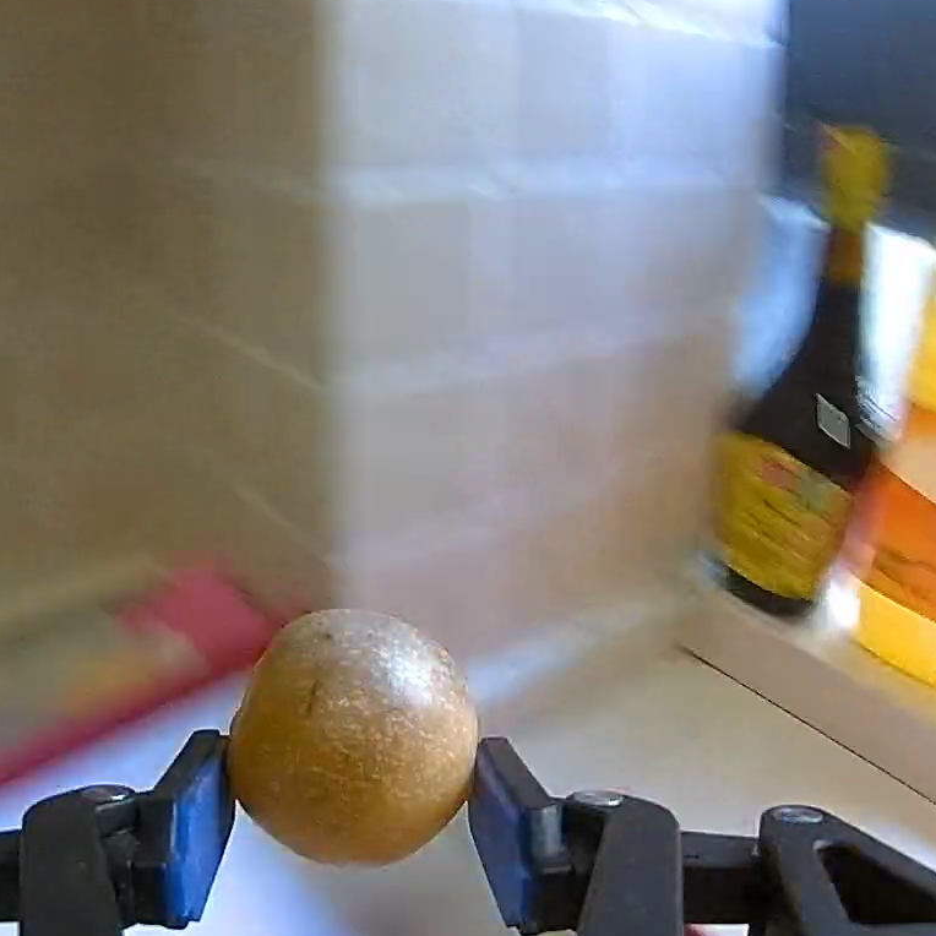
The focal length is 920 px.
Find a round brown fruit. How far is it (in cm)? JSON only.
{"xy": [352, 735], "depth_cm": 12.1}
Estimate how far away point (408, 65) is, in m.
0.297
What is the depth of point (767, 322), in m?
0.466
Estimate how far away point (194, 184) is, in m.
0.391
